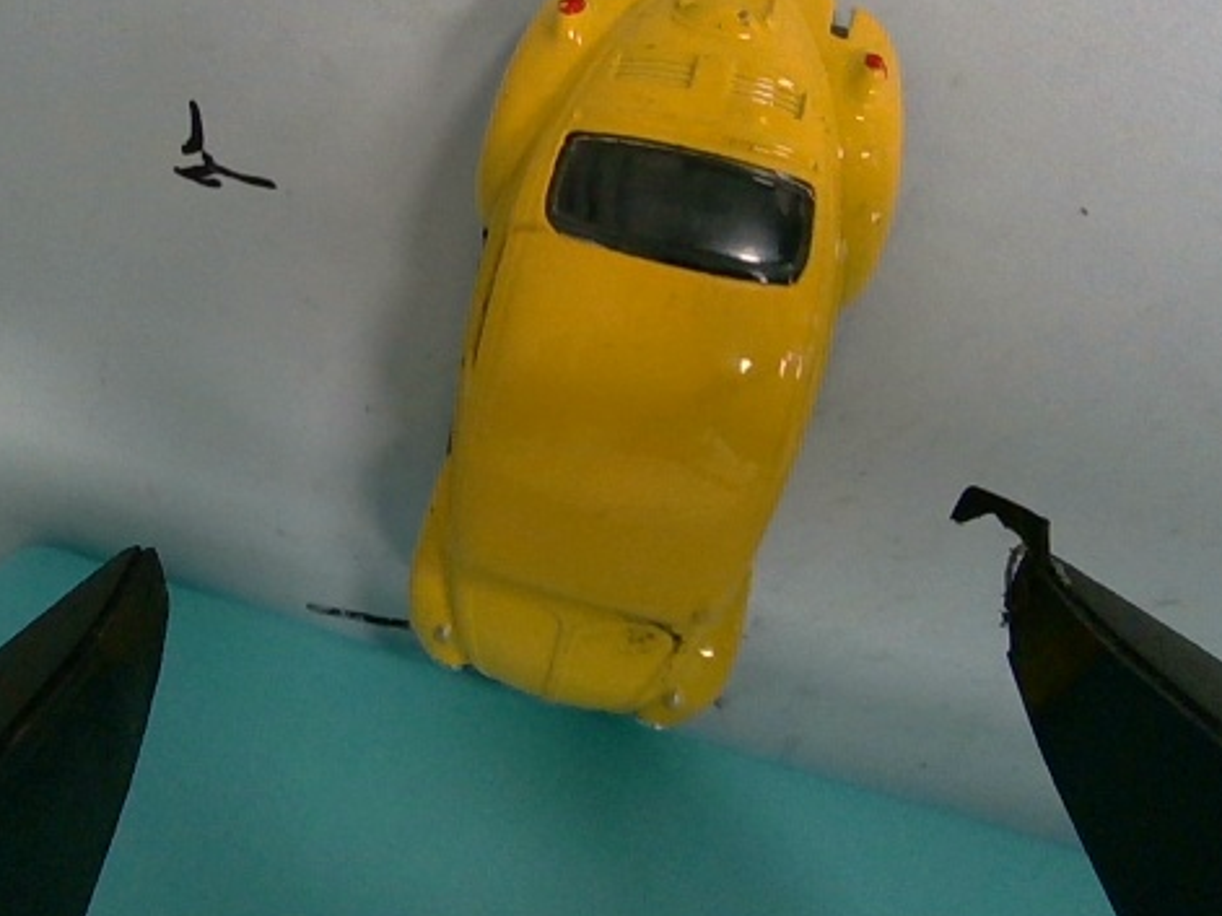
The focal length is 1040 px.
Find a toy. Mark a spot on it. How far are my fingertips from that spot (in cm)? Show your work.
Where the fingertips would meet: at (562, 555), depth: about 10.2 cm
Toy: at (688, 172), depth: about 10.1 cm
Ahead = object depth - fingertip depth = 10.1 - 10.2 = -0.1 cm
Right of the fingertips: about 1.2 cm
Down from the fingertips: about -3.7 cm
Distance = sqrt(ahead^2 + right^2 + down^2) = sqrt((-0.1)^2 + 1.2^2 + (-3.7)^2) = 3.9 cm
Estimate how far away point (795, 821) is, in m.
0.16
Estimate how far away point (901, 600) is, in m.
0.15
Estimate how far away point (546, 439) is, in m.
0.11
